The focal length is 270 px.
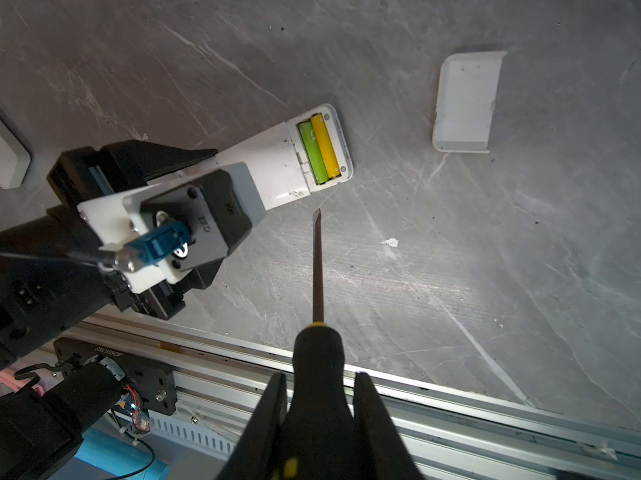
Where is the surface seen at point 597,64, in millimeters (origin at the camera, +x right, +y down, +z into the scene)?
(164, -98, 157)

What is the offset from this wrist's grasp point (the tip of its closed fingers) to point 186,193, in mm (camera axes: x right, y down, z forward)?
(-56, -66, 19)

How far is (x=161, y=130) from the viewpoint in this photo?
25.1 centimetres

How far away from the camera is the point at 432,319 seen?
0.754ft

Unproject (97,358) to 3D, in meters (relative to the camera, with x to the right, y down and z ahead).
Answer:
(-0.296, 0.147, 0.362)

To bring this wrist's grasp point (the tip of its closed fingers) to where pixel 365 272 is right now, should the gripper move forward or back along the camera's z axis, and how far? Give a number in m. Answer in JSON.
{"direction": "forward", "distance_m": 0.139}

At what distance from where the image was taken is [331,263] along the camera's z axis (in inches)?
9.51

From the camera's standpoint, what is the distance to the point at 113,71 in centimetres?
24.8

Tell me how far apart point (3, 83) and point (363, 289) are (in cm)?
43.8

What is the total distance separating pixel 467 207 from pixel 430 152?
0.154 feet

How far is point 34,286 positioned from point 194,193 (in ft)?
0.334

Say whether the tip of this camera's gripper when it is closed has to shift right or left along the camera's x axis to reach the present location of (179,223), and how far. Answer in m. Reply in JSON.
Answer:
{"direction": "left", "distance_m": 0.061}

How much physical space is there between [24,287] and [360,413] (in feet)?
0.556

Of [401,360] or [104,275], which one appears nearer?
[104,275]

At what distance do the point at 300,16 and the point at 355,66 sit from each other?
0.053 meters

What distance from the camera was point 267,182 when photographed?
0.715ft

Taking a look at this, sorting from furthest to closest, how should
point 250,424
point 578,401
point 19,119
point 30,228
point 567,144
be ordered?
point 19,119 > point 578,401 > point 567,144 > point 30,228 > point 250,424

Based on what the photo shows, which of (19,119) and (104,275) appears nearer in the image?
(104,275)

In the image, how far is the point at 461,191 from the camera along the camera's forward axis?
196 millimetres

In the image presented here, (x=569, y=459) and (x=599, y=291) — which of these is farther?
(x=569, y=459)

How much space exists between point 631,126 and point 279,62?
233 mm

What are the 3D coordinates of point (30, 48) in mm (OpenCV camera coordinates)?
(-293, -182, 267)

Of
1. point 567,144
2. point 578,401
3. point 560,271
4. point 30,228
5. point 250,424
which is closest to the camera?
point 250,424

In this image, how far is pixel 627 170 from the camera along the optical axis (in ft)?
0.548

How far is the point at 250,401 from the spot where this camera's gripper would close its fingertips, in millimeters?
272

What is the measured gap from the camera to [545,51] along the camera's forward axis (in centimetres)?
16.2

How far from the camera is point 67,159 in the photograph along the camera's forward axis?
14.1 cm
